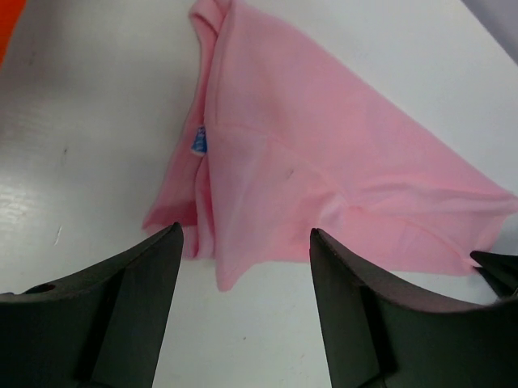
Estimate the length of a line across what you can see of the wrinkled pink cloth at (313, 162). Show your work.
Actual size: about 24.7 cm
Edges: (218, 286), (371, 88)
Size in the image = sqrt((371 - 218)^2 + (286 - 88)^2) = 250 px
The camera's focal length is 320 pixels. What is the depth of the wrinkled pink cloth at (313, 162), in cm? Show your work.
Distance = focal length * actual size / size in the image = 320 * 24.7 / 250 = 31.6 cm
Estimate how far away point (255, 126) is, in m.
0.268
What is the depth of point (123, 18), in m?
0.201
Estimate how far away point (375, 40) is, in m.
0.301
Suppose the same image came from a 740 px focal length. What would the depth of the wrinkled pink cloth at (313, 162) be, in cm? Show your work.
Distance = focal length * actual size / size in the image = 740 * 24.7 / 250 = 73.1 cm
